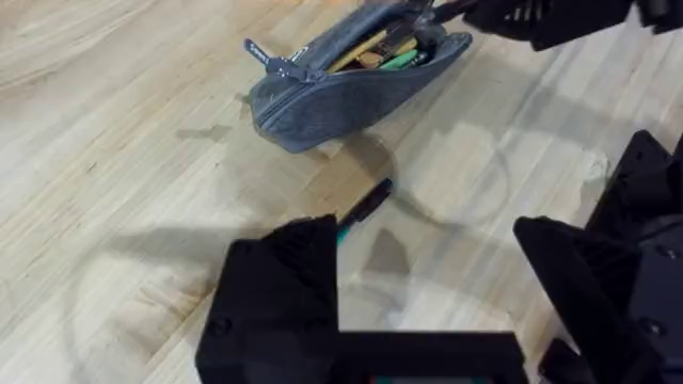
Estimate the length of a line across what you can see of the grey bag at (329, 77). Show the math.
Physical size: about 22.7 cm
Edge pixels: (251, 102), (469, 35)
Apparent size = sqrt((469 - 251)^2 + (102 - 35)^2) = 228 px
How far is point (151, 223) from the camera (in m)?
0.34
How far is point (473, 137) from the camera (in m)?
0.46
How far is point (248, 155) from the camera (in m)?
0.37
